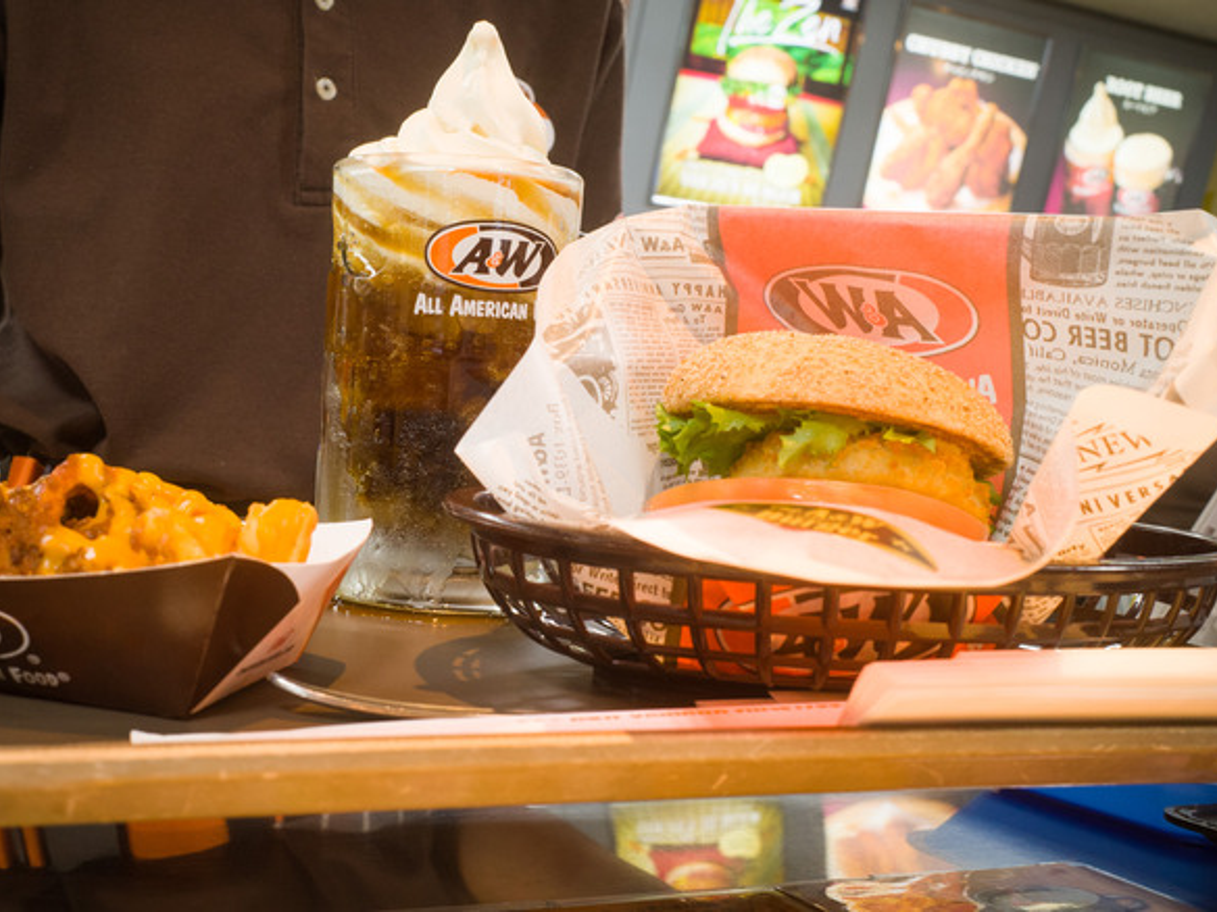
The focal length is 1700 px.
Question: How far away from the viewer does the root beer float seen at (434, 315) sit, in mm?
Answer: Approximately 585 mm.

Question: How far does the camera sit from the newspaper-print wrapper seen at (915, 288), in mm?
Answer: Approximately 604 mm.

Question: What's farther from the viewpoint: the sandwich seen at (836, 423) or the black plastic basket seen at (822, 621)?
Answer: The sandwich.

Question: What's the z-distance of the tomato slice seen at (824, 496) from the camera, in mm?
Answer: Approximately 477 mm.

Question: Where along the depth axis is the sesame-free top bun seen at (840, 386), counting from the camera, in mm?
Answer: Approximately 510 mm.

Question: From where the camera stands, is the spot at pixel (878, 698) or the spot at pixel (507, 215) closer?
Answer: The spot at pixel (878, 698).

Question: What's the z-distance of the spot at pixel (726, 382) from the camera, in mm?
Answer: Approximately 535 mm.

